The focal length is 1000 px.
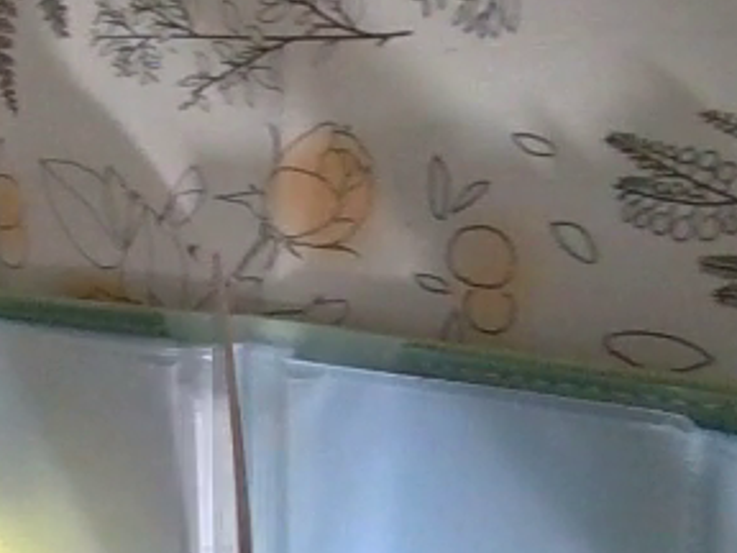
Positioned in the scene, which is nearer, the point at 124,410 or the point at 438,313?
the point at 438,313

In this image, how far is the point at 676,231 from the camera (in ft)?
0.364

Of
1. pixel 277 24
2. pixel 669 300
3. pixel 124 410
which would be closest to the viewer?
pixel 669 300

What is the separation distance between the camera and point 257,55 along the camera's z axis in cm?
14.1

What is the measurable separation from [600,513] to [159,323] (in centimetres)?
7.4

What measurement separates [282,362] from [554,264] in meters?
0.042

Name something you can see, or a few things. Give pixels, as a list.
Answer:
- edge-on credit card [244, 551]

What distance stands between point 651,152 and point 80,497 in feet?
0.361

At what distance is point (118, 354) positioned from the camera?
15.9 centimetres

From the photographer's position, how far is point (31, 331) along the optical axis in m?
0.173

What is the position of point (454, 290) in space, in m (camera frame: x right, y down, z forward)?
(0.010, 0.002, 0.127)

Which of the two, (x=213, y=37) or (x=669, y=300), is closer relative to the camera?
(x=669, y=300)

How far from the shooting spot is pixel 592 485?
0.117 m

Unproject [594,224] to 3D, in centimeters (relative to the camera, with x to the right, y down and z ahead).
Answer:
(2.5, -0.6, 11.6)

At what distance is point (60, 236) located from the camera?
0.558 ft

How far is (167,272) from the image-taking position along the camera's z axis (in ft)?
0.510

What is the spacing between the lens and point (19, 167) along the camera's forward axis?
0.175 meters

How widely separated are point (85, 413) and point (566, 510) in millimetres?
84
